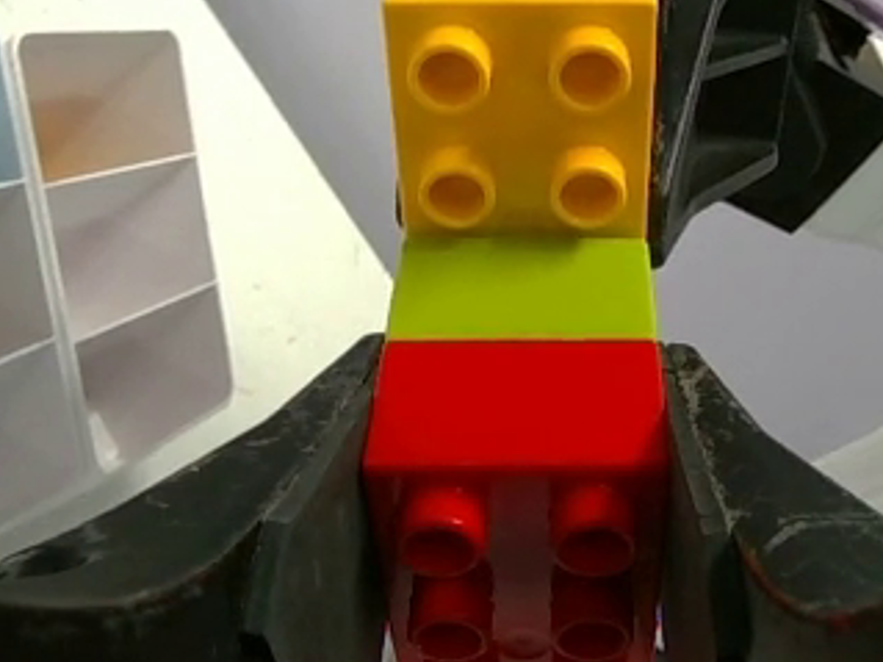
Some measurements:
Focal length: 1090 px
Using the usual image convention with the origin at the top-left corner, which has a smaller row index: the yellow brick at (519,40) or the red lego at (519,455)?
The yellow brick.
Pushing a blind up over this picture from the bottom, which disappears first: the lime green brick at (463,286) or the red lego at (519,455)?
The red lego.
